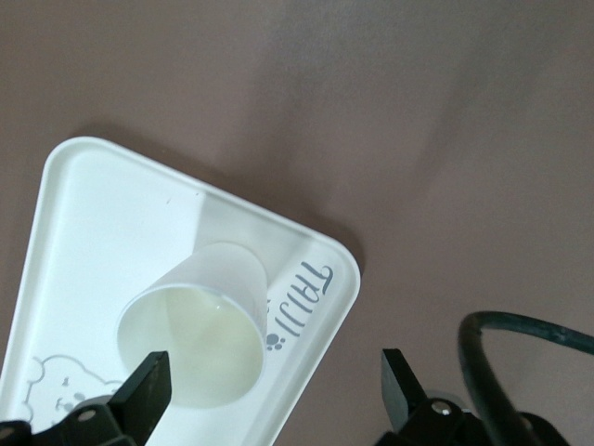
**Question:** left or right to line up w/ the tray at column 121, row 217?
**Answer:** left

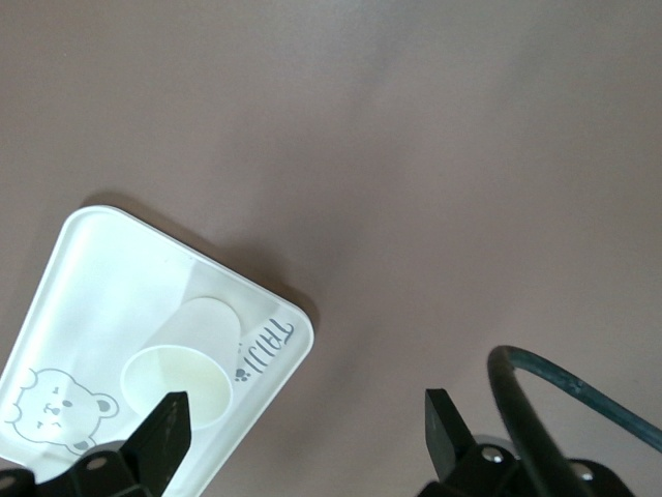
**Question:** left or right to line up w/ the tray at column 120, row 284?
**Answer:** left

